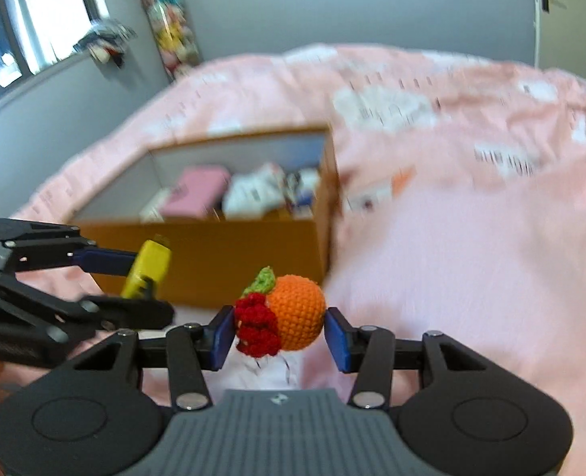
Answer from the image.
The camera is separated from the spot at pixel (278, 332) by 128 millimetres.
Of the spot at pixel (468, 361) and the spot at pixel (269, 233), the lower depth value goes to the spot at pixel (468, 361).
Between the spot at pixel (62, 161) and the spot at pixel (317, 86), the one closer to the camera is the spot at pixel (317, 86).
